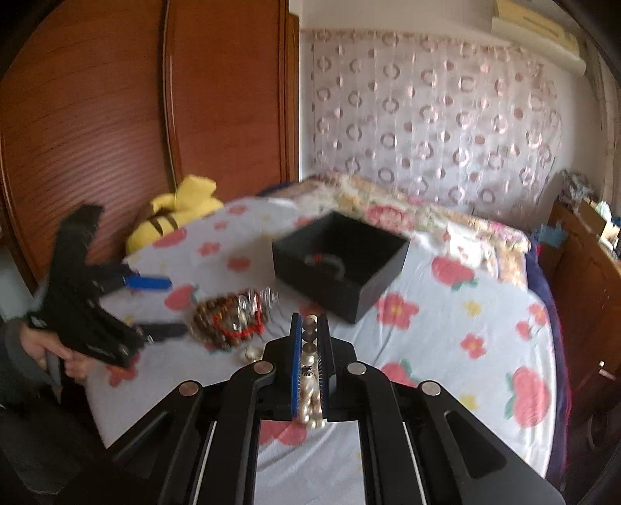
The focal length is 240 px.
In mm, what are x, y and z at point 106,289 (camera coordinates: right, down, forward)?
(-215, 30, 184)

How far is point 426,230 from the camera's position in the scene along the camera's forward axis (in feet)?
3.263

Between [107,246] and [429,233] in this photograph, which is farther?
[429,233]

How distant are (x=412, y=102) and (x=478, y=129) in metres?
0.580

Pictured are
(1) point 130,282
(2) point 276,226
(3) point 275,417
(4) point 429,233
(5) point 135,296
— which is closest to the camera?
(3) point 275,417

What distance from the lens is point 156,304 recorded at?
27.3cm

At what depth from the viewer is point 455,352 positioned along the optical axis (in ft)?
0.703

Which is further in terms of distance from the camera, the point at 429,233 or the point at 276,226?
the point at 429,233

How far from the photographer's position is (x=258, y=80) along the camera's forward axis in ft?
3.089

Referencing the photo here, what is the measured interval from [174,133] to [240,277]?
77.7 cm

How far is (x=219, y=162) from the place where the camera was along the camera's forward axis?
98.0 centimetres

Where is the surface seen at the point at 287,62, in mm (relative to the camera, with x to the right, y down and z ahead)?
(-129, -1140, 1009)

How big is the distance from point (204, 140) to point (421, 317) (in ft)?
3.365

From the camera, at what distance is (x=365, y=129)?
184.0 centimetres

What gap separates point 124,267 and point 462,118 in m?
2.135

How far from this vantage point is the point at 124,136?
56.9cm

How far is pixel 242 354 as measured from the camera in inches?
8.80

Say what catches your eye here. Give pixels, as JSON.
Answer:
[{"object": "pearl necklace", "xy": [311, 404]}, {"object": "open black box", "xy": [342, 264]}, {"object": "wooden wardrobe", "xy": [97, 117]}]
